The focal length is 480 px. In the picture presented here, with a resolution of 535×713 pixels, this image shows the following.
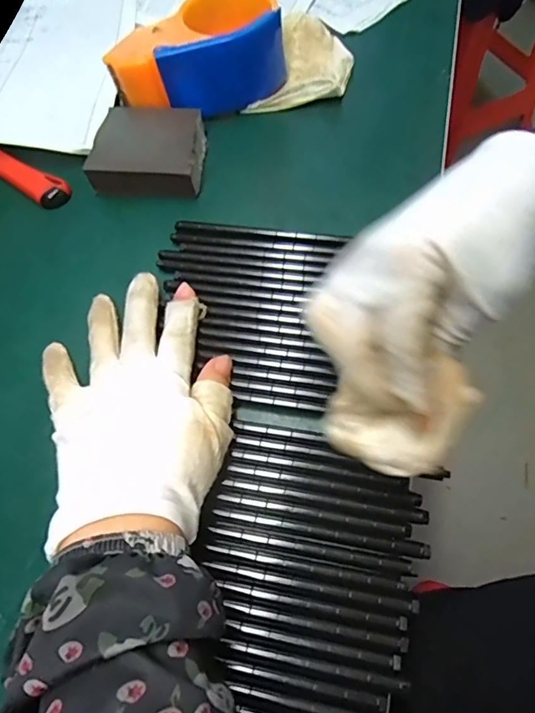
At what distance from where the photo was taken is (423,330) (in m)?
0.191

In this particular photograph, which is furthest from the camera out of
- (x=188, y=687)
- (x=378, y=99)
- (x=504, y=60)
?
(x=504, y=60)

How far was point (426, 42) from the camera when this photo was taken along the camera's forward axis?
16.52 inches

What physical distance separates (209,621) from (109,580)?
4.2 centimetres

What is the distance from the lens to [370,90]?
1.307 feet

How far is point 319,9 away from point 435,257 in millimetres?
399

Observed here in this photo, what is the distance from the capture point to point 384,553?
0.788 feet

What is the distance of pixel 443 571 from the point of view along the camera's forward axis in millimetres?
915

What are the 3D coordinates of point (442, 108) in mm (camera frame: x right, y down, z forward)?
(140, -200, 380)

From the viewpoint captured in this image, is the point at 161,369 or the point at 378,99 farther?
the point at 378,99

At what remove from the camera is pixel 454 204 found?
197 mm

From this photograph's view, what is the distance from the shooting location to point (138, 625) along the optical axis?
0.172 meters

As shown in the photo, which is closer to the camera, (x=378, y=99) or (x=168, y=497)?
(x=168, y=497)

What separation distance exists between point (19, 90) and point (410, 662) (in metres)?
0.557

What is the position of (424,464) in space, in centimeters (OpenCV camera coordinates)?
(7.0, 4.8, 21.6)

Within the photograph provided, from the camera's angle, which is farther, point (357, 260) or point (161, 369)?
point (161, 369)

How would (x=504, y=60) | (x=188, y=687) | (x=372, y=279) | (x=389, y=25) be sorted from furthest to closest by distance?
(x=504, y=60)
(x=389, y=25)
(x=372, y=279)
(x=188, y=687)

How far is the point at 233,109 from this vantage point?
15.49 inches

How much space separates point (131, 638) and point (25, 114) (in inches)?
15.85

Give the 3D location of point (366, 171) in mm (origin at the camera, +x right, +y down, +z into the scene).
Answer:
(74, -139, 358)

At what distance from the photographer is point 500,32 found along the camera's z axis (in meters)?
1.310

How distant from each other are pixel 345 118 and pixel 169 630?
377mm

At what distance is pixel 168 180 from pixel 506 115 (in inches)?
51.57
